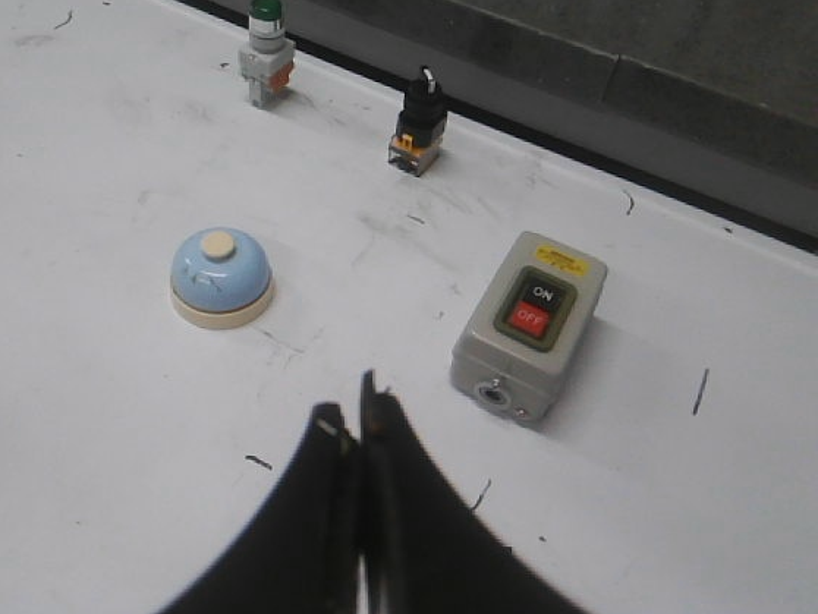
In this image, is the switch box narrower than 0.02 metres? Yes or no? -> no
